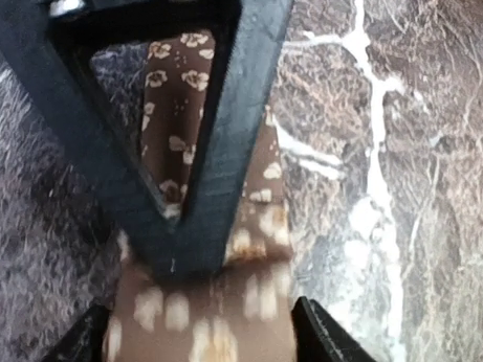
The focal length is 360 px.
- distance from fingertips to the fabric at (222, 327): 1.4 cm
